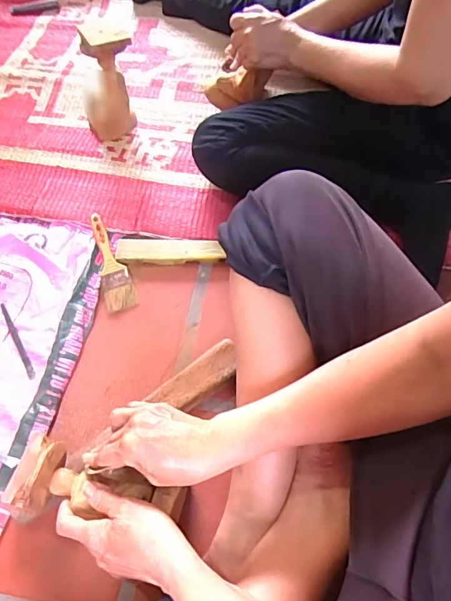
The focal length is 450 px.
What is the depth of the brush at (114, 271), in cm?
71.2
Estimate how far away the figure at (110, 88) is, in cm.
81.1
